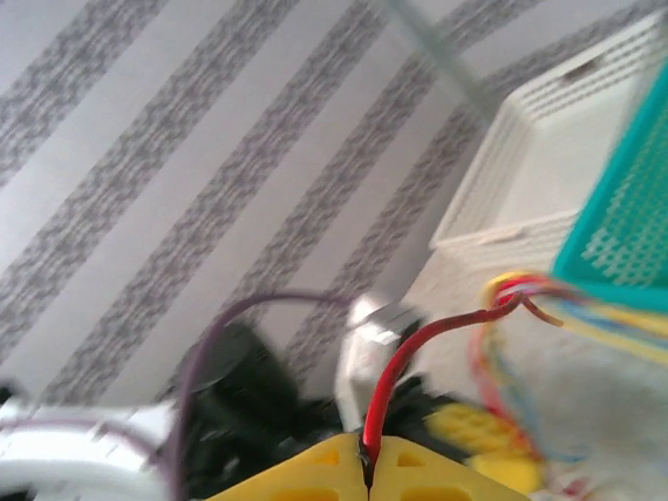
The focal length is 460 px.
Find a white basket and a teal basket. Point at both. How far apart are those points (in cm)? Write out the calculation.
White basket: pixel (536, 169), depth ~ 73.1 cm
Teal basket: pixel (655, 239), depth ~ 43.2 cm
Difference across the image ~ 14.2 cm
Depth difference = 73.1 - 43.2 = 29.9 cm
Distance = sqrt(difference across the image**2 + depth difference**2) = sqrt(14.2**2 + 29.9**2) = 33.1 cm
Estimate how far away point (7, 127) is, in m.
0.619
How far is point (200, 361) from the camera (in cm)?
30.2
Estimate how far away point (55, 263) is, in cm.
65.8
